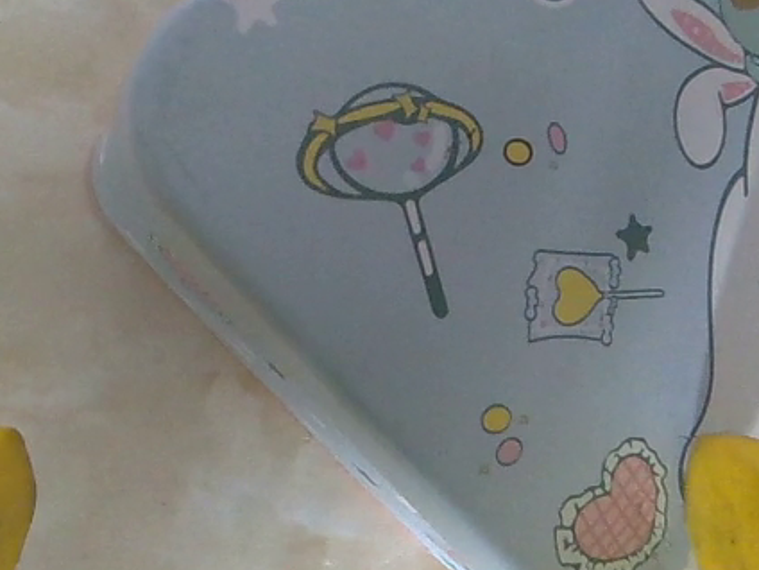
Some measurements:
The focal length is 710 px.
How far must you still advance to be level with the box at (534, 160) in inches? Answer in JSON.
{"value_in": 0.3}
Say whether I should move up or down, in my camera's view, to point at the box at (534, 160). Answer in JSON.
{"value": "up"}
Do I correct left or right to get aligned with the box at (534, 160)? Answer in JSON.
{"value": "right"}
